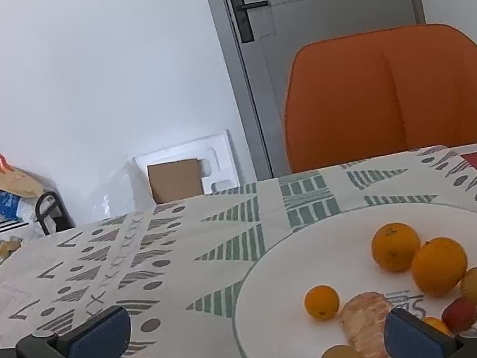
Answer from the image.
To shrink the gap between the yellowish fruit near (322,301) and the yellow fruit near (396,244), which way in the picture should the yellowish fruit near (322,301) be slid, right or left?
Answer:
right
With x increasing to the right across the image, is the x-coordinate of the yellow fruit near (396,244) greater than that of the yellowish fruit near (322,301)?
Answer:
yes
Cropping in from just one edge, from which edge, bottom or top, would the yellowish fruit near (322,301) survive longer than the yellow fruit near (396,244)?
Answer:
top
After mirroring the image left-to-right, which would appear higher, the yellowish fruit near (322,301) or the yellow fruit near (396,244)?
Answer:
the yellow fruit
